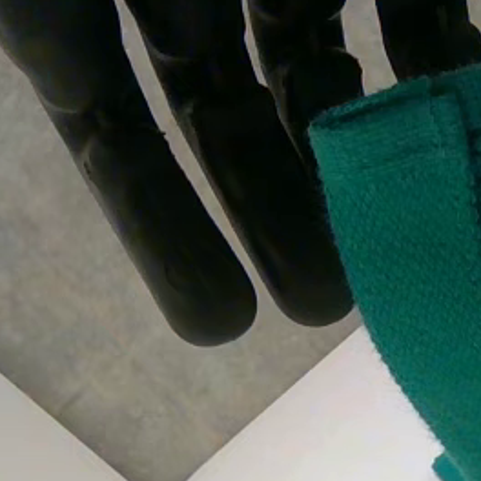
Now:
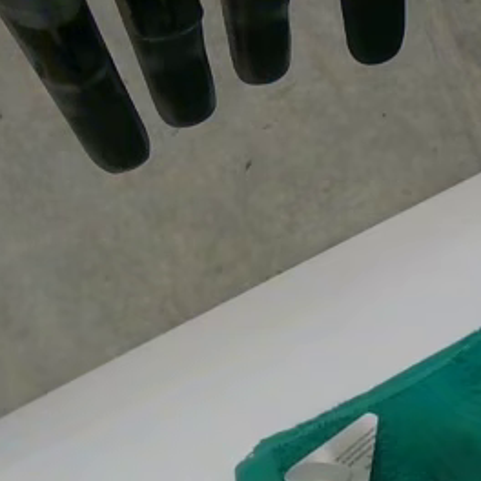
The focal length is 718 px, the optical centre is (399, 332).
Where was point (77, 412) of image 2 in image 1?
[274, 450]
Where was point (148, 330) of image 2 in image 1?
[304, 364]
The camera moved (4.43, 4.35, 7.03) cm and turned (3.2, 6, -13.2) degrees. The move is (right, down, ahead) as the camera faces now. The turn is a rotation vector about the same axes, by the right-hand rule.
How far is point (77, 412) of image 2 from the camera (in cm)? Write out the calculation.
In image 1: (274, 450)
Lens distortion: small
Corrected for the turn = (274, 450) rotated by (-3.2, -6, 13.2) degrees = (164, 453)
Disparity in x = 164 − 77 = 87 px
Pixels from centre = 164 − 399 = -235 px
Depth = (focal length × move right − pixels from centre × move ahead) / disparity = (718 × 4.43 − (-235) × 7.03) / 87 = (3180.74 − (-1652.05)) / 87 = 4832.79 / 87 = 55.5 cm
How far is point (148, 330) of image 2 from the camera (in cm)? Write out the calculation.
In image 1: (304, 364)
Lens distortion: small
Corrected for the turn = (304, 364) rotated by (-3.2, -6, 13.2) degrees = (217, 373)
Disparity in x = 217 − 148 = 69 px
Pixels from centre = 217 − 399 = -182 px
Depth = (focal length × move right − pixels from centre × move ahead) / disparity = (718 × 4.43 − (-182) × 7.03) / 69 = (3180.74 − (-1279.46)) / 69 = 4460.2 / 69 = 64.6 cm
